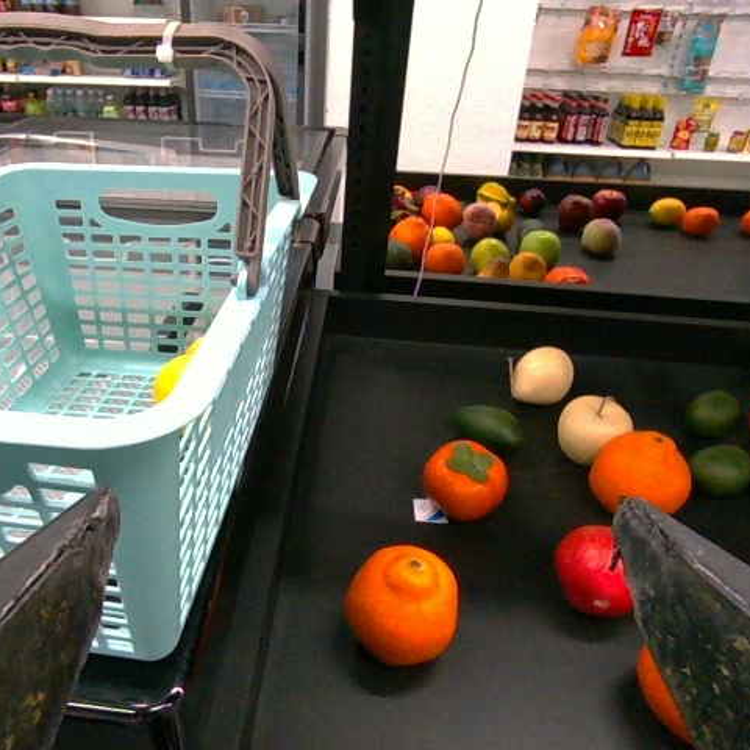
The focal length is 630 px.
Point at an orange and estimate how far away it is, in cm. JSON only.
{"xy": [403, 600], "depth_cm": 48.2}
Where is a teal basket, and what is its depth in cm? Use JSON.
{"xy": [47, 313], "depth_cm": 57.3}
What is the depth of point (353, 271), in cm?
98.3
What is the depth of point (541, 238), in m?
1.278
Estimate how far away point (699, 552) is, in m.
0.083
